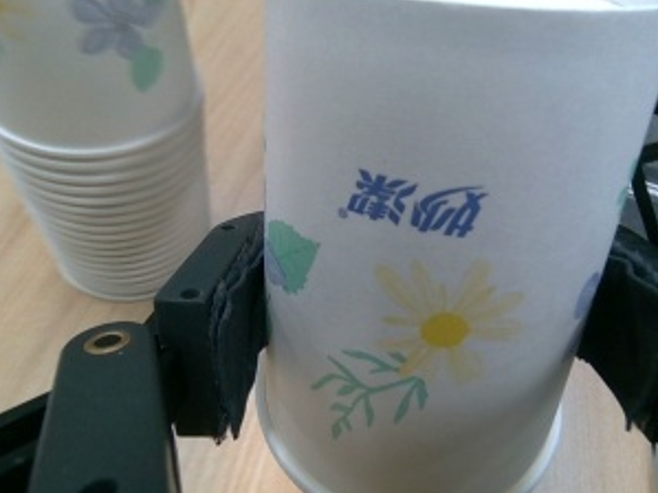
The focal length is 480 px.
Query: Is point (258, 238) further back in the scene than point (45, 324)?
Result: no
Query: Measure the straight-line distance from point (258, 238) to point (597, 340).
Result: ~6.7 centimeters
Query: For point (236, 199) and point (597, 340), whose distance to the camera is larger?
Result: point (236, 199)
